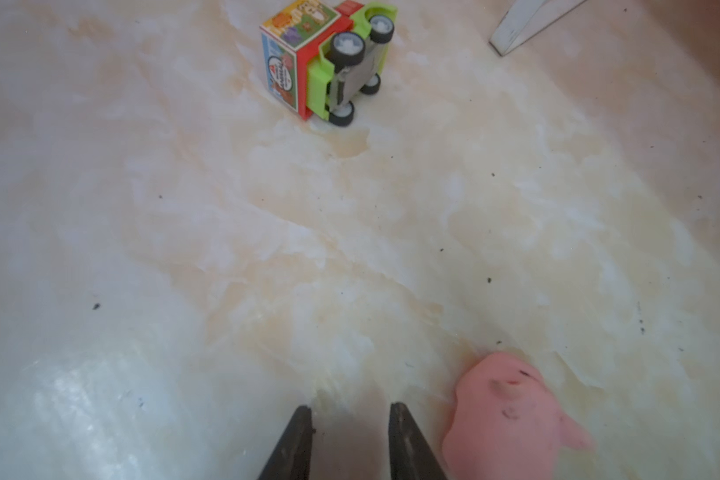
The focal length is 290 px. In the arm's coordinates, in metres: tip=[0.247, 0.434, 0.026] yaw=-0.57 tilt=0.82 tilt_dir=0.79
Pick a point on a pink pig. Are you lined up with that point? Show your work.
Pink pig: at (513, 433)
Spot straight below the gripper: (343, 418)
Offset right in the image ≈ 0.049 m
Offset up in the image ≈ -0.002 m
Image right, in the arm's axes = (cos(yaw), sin(yaw)) = (cos(-0.57), sin(-0.57)) = (0.842, -0.540)
Image up, in the arm's axes = (-sin(yaw), cos(yaw)) = (0.540, 0.842)
Move = offset right · image right + offset up · image up = 0.049 · (0.842, -0.540) + (-0.002) · (0.540, 0.842) = (0.040, -0.028) m
Target = tip + move = (0.247, 0.434) + (0.040, -0.028) = (0.287, 0.406) m
Distance to move = √(0.040² + (-0.028)²) = 0.049 m
Lined up (within 0.02 m)? 0.049 ≥ 0.02, so no
